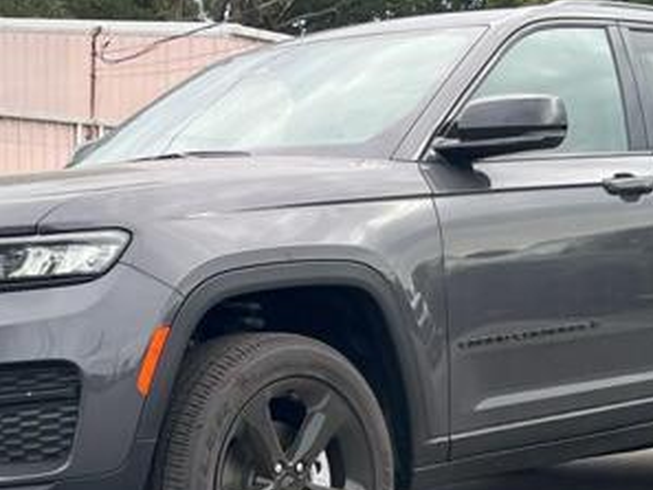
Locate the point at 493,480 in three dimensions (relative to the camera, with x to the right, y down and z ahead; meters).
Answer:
(0.73, 1.02, 7.01)

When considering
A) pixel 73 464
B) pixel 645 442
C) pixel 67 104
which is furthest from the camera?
pixel 67 104

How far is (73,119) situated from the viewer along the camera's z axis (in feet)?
76.1

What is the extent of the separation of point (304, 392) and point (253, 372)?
8.2 inches

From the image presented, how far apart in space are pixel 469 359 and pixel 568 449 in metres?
0.65

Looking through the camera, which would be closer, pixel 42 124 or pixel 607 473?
pixel 607 473

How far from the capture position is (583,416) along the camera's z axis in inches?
206

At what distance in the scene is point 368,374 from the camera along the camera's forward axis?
188 inches

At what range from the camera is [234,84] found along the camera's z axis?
570 centimetres

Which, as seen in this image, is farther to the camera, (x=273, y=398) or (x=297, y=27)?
(x=297, y=27)

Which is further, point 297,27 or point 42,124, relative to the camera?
point 297,27

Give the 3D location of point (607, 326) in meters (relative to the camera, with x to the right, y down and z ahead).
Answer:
(0.92, 0.27, 5.28)

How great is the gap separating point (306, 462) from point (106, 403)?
0.66m

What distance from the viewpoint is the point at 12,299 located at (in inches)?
156

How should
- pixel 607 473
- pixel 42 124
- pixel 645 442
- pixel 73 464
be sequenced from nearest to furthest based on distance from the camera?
1. pixel 73 464
2. pixel 645 442
3. pixel 607 473
4. pixel 42 124

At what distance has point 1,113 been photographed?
22111mm

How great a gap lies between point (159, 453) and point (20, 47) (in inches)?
1218

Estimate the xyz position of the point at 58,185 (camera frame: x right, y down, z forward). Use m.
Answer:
(-0.71, -0.16, 4.29)

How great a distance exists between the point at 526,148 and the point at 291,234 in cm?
93

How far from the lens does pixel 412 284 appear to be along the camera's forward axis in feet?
15.2

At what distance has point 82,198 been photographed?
408 cm

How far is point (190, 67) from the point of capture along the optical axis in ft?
105

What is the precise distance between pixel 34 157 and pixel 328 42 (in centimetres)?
1755
